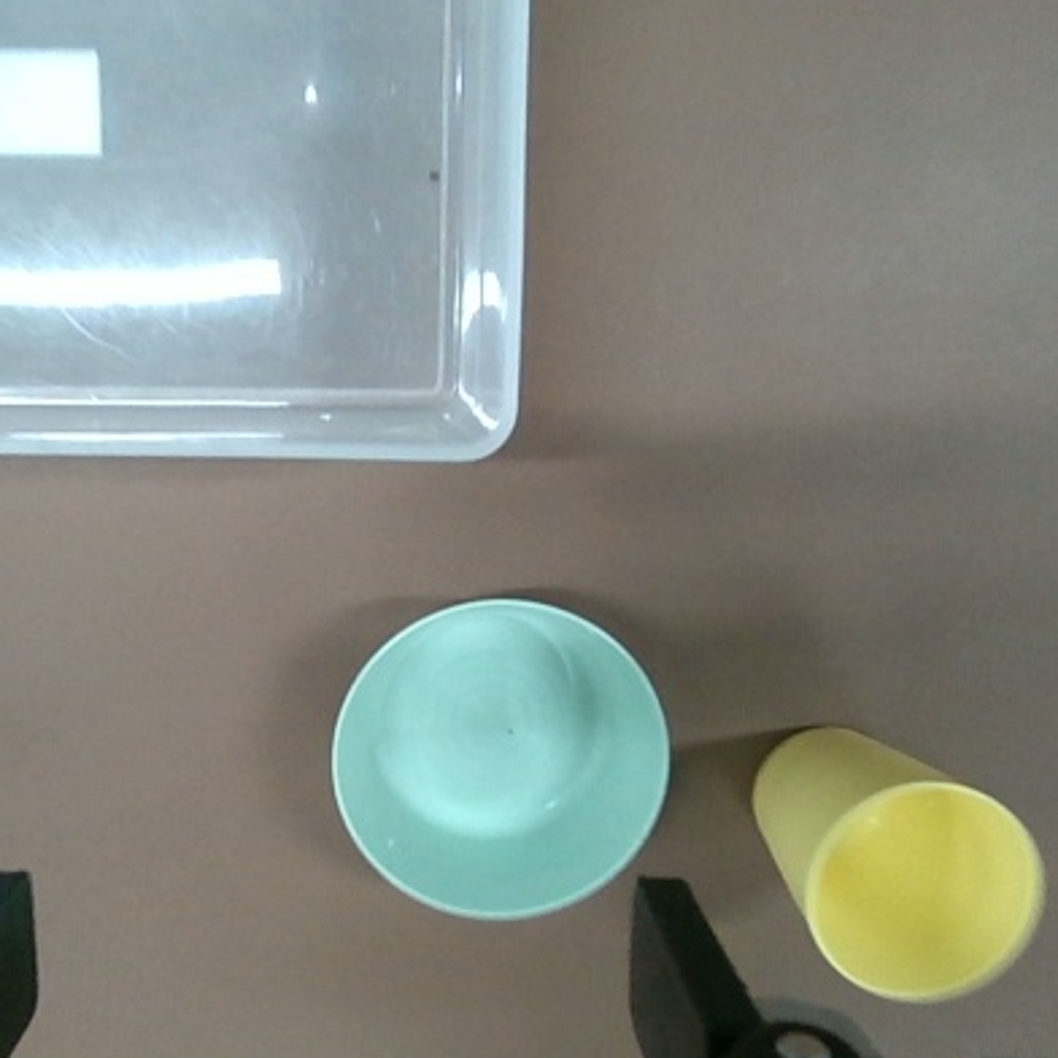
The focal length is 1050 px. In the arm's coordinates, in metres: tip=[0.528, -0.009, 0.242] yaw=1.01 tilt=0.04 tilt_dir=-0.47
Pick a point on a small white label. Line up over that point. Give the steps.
Small white label: pixel (39, 95)
Going straight down, the gripper lands at: (368, 626)
Error right in the picture ≈ -0.114 m
Error up in the picture ≈ 0.199 m
Picture right, in the arm's axes = (cos(yaw), sin(yaw)) = (cos(1.01), sin(1.01)) = (0.532, 0.847)
Picture up, in the arm's axes = (-sin(yaw), cos(yaw)) = (-0.847, 0.532)
Move = error right * picture right + error up * picture up = -0.114 * (0.532, 0.847) + 0.199 * (-0.847, 0.532) = (-0.229, 0.009) m
New position = tip + move = (0.528, -0.009) + (-0.229, 0.009) = (0.299, 0.000) m
Length of the move = sqrt((-0.229)^2 + 0.009^2) = 0.229 m
Lined up before moving (within 0.02 m)? 0.229 >= 0.02, so no
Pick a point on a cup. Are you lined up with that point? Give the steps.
Cup: pixel (913, 873)
Going straight down, the gripper lands at: (368, 626)
Error right in the picture ≈ 0.205 m
Error up in the picture ≈ -0.095 m
Picture right, in the arm's axes = (cos(yaw), sin(yaw)) = (cos(1.01), sin(1.01)) = (0.532, 0.847)
Picture up, in the arm's axes = (-sin(yaw), cos(yaw)) = (-0.847, 0.532)
Move = error right * picture right + error up * picture up = 0.205 * (0.532, 0.847) + (-0.095) * (-0.847, 0.532) = (0.190, 0.123) m
New position = tip + move = (0.528, -0.009) + (0.190, 0.123) = (0.718, 0.114) m
Length of the move = sqrt(0.190^2 + 0.123^2) = 0.226 m
Lined up (within 0.02 m)? 0.226 >= 0.02, so no
